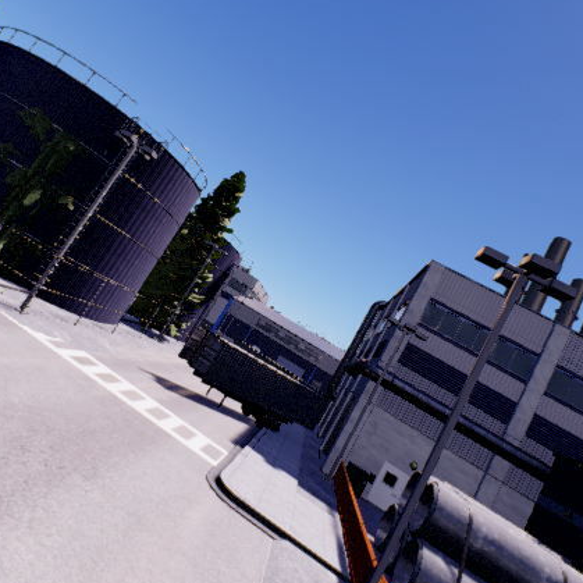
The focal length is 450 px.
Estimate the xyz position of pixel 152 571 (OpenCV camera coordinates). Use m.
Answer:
(-2.79, 5.42, 9.11)

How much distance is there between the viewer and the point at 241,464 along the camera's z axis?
18811mm

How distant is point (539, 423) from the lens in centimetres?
2864

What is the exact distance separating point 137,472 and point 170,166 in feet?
71.1

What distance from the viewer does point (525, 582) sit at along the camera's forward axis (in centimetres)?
1605

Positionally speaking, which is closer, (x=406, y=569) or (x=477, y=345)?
(x=406, y=569)

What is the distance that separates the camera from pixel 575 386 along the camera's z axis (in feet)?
95.3

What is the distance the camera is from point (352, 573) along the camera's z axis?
14649mm

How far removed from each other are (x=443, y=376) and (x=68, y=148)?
87.5 feet

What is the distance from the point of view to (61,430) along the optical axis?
12.1m

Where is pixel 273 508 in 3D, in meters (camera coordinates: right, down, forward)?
(-0.73, 7.36, 16.15)

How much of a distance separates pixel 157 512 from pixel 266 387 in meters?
18.1

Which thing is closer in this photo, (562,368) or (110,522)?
(110,522)

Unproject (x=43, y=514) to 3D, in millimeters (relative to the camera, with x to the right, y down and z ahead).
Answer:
(-4745, 4187, 8520)

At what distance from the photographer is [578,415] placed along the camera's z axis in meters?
28.6

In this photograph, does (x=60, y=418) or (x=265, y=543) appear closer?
(x=60, y=418)

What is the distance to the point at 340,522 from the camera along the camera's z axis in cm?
1976

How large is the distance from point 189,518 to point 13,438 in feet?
16.2

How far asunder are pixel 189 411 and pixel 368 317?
33.0 metres

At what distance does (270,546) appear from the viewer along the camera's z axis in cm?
1382

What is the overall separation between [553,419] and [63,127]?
111ft

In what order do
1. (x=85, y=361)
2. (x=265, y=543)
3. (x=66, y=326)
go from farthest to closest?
(x=66, y=326), (x=85, y=361), (x=265, y=543)

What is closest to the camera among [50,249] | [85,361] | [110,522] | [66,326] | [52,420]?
[110,522]
